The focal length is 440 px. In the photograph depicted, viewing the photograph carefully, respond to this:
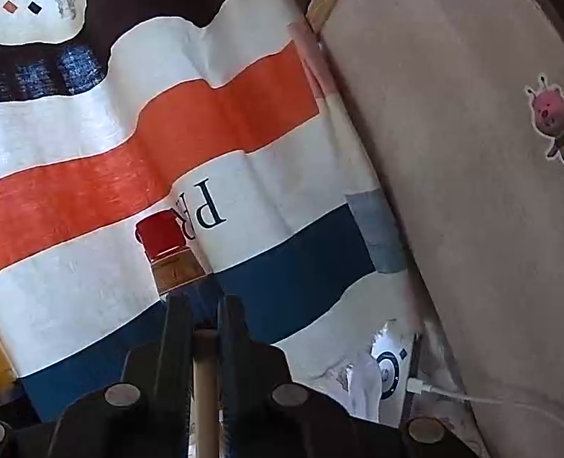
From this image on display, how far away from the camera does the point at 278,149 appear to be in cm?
36.2

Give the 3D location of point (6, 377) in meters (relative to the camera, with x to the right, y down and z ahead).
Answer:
(-0.208, 0.122, 0.281)

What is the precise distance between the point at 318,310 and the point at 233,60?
0.714 ft

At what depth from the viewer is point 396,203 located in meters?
0.333

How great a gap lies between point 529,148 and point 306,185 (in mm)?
197

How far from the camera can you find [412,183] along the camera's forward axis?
306 mm

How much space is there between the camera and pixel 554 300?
0.222 metres

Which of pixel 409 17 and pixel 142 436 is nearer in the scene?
pixel 142 436

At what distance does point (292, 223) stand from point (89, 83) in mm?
232

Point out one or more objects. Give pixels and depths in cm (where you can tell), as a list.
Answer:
- white cable (419, 387)
- wooden board (514, 228): 23.6 cm

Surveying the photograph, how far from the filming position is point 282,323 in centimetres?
32.4

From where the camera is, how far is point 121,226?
1.196ft

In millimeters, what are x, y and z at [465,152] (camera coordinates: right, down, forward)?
(113, -43, 249)

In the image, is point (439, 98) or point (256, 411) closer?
point (256, 411)

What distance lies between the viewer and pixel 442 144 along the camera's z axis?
0.869 feet

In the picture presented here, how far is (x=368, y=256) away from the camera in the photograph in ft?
1.250

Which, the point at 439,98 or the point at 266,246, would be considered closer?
the point at 439,98

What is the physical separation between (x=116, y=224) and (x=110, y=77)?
5.36 inches
